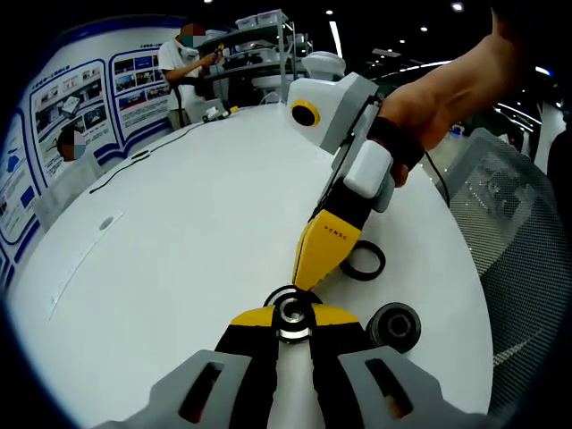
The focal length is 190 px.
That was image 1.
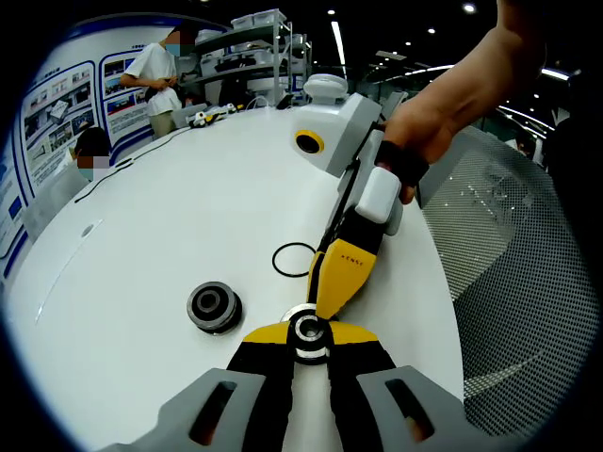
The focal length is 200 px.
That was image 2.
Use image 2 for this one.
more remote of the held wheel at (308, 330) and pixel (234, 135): Pixel (234, 135)
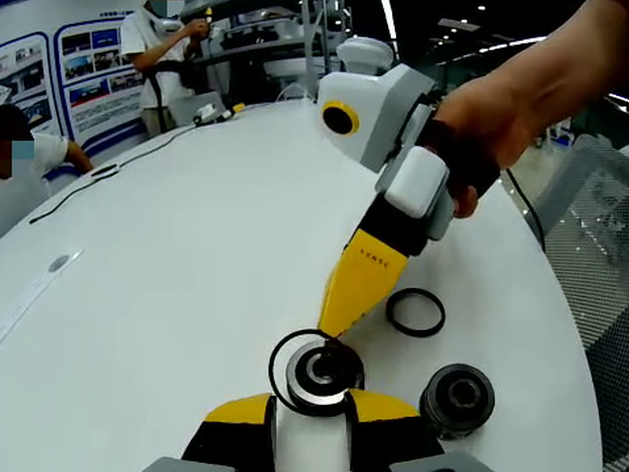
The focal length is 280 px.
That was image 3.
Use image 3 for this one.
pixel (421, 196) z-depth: 0.117 m
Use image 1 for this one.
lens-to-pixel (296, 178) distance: 0.301 m
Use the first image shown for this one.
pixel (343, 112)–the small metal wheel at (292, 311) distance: 0.154 m
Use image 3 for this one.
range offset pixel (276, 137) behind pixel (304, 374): 0.526 m
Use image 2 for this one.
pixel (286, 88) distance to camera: 2.184 m
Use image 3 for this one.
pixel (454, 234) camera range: 0.267 m
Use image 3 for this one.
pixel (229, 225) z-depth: 0.304 m
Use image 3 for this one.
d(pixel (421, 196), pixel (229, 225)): 0.235 m
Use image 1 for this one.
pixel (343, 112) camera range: 0.124 m
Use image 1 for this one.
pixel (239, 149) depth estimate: 0.440 m
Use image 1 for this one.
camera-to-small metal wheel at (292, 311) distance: 0.128 m
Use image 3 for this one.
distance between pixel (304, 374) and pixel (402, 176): 0.108 m
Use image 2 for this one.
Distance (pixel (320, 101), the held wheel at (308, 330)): 0.179 m
